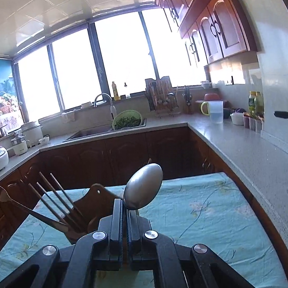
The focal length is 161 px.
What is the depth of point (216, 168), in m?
0.698
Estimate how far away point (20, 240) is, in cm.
40.9
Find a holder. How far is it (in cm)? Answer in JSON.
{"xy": [90, 212], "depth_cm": 31.8}
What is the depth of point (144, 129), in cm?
126.4
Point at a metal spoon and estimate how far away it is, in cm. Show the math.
Location: (143, 186)
Opposite edges: (127, 208), (159, 165)
Apparent span = sqrt((159 - 127)^2 + (208 - 165)^2) = 54 px
True span ≈ 3.7 cm
Distance from the camera = focal length * true span / apparent span = 161 * 3.7 / 54 = 11.0 cm
